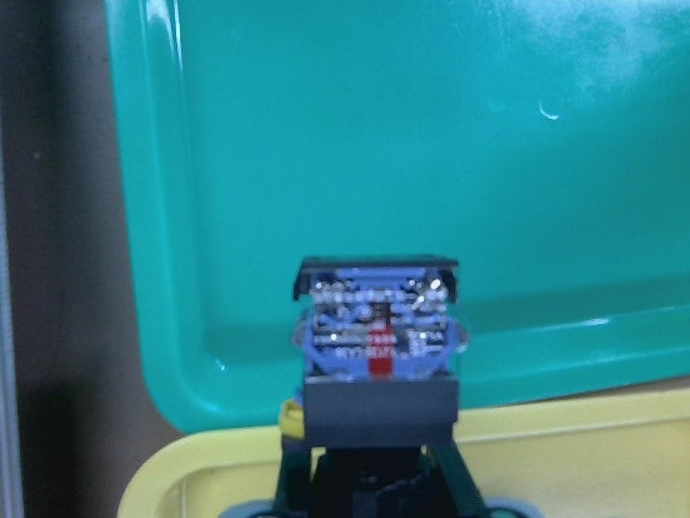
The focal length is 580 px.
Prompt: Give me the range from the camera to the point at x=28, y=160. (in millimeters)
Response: ~230 millimeters.

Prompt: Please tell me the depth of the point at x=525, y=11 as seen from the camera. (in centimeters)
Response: ~27.1 centimeters.

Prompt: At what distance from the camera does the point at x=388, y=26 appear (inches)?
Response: ~10.1 inches.

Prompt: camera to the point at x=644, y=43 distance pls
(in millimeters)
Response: ~286 millimeters.

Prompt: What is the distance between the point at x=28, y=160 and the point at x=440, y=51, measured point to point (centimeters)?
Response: ~18.3 centimeters.

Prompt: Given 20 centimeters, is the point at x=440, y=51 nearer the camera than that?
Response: Nope.

